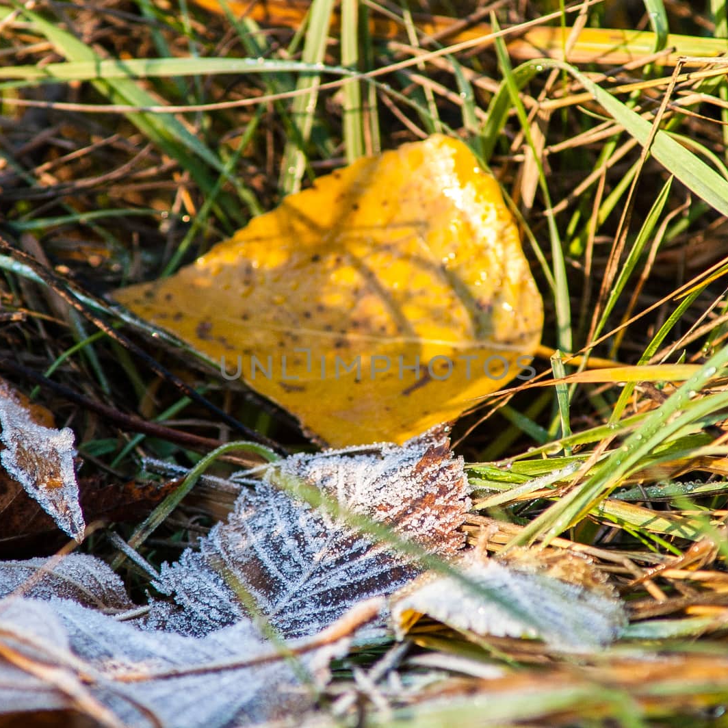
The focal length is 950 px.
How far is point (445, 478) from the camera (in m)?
0.107
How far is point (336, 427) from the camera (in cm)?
12.6
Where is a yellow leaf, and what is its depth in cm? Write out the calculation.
Pixel: (365, 297)
Edge pixels: (118, 300), (526, 267)
Size in the image = √((526 - 118)² + (300 - 267)²) = 409 px
Real size ≈ 5.8 cm
Distance = focal length × real size / size in the image = 950 × 5.8 / 409 = 13.5 cm
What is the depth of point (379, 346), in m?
0.134
